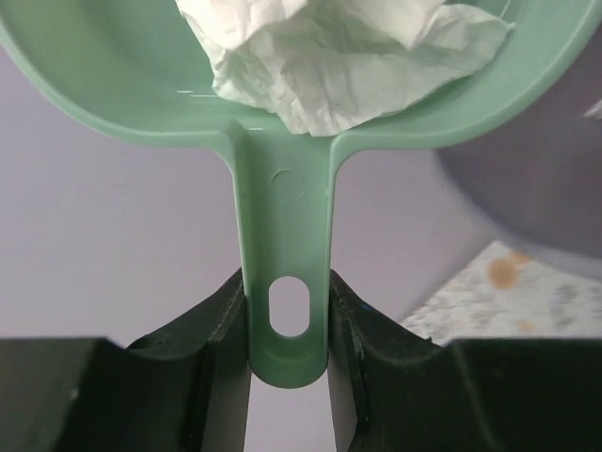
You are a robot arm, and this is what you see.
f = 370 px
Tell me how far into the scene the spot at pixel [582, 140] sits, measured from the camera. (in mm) 206 millimetres
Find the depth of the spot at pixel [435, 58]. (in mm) 100 millimetres
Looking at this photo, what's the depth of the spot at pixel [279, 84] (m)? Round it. 0.09 metres
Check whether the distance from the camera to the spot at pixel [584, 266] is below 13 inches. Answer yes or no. yes
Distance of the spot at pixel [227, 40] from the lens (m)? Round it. 0.09 metres
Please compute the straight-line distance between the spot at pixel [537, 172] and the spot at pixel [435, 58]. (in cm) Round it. 13 centimetres
